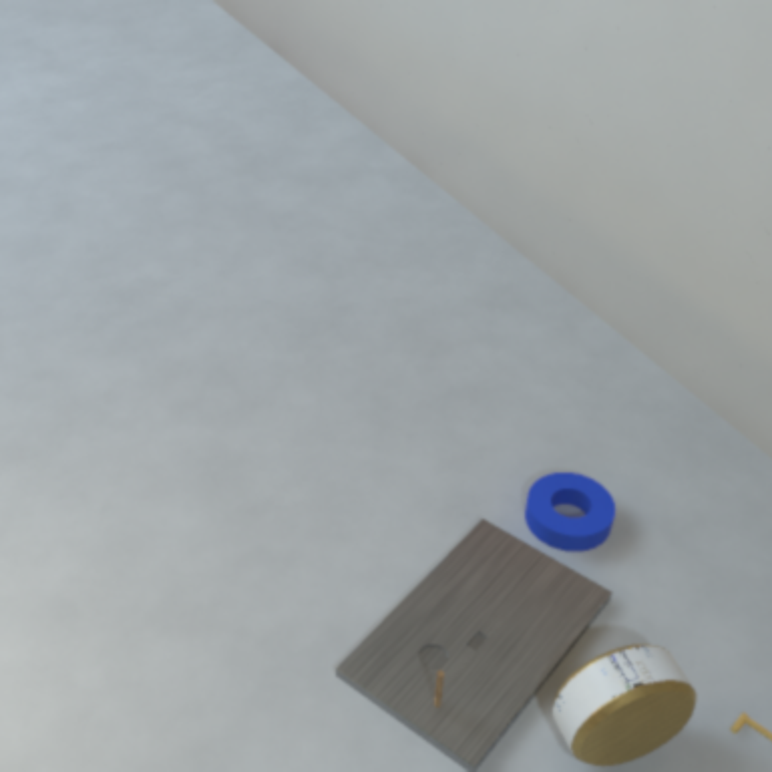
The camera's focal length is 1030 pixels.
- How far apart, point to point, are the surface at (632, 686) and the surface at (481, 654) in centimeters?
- ~13.0 cm
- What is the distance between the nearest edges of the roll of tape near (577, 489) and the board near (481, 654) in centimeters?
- ~1.6 cm
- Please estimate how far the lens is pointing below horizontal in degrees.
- ~40°
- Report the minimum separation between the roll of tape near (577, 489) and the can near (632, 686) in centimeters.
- ~13.7 cm
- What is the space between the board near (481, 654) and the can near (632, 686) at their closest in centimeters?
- ~2.8 cm
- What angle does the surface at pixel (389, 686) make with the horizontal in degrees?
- ~0°
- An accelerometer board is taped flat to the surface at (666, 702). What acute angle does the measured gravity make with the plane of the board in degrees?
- ~0°
